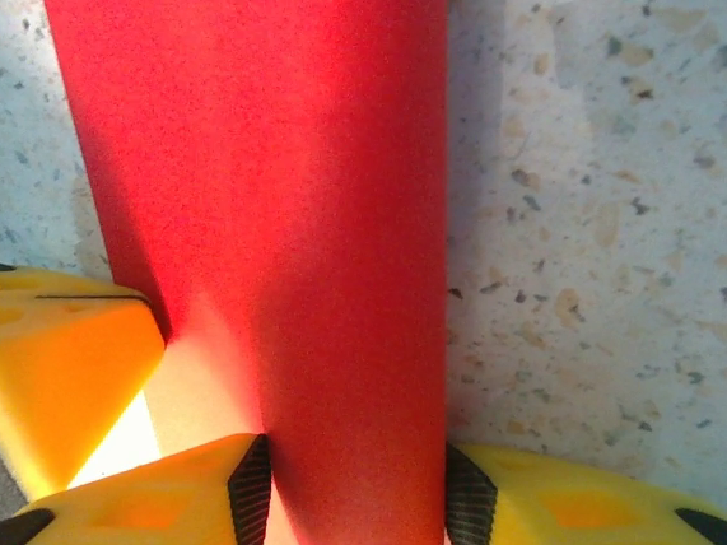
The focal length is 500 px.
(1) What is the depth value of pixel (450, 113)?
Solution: 6.9 cm
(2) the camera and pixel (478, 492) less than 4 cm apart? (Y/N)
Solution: N
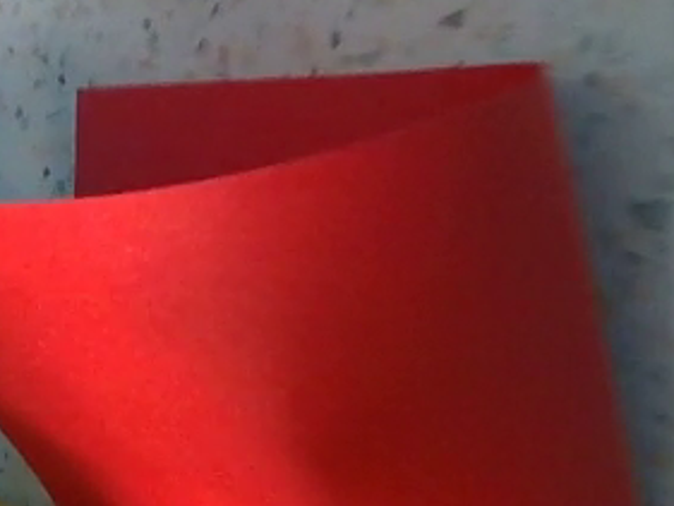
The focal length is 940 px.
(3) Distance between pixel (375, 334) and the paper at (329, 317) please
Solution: 0.5 cm
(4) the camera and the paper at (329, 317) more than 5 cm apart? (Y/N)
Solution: Y
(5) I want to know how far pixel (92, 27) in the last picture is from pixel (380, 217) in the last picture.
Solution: 7.1 cm
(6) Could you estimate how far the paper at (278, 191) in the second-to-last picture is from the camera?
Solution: 6.4 cm
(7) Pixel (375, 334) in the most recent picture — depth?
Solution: 10.5 cm
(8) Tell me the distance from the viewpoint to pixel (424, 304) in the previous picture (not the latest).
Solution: 6.4 cm
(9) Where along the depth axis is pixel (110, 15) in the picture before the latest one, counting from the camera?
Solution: 8.6 cm
